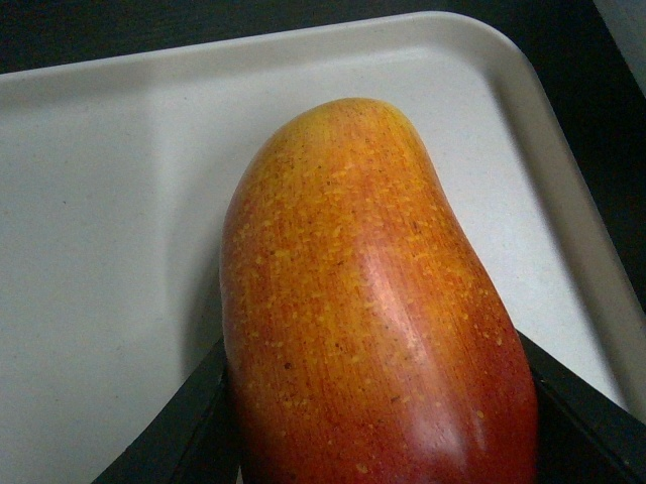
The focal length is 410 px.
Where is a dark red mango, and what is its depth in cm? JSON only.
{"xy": [373, 313], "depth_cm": 6.3}
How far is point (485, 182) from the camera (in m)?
0.131
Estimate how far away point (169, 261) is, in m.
0.120
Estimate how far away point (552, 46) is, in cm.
14.9
